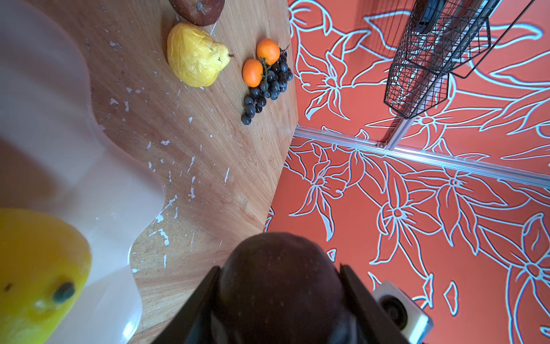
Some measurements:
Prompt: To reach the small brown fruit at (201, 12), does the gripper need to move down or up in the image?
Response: up

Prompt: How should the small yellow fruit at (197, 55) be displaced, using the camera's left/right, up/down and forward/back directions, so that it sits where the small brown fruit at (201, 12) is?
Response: right by 0.1 inches / up by 1.6 inches / forward by 0.0 inches

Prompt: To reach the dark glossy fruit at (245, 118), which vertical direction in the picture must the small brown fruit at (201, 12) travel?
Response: down

